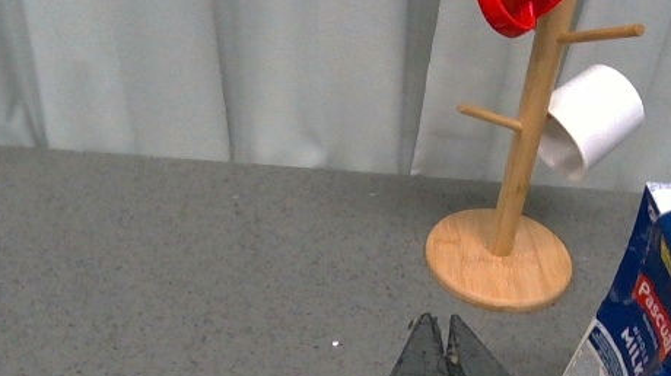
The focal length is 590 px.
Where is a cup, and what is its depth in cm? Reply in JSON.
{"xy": [594, 111], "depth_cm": 43.6}
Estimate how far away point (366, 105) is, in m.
0.587
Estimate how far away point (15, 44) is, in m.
0.583
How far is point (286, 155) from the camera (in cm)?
63.6
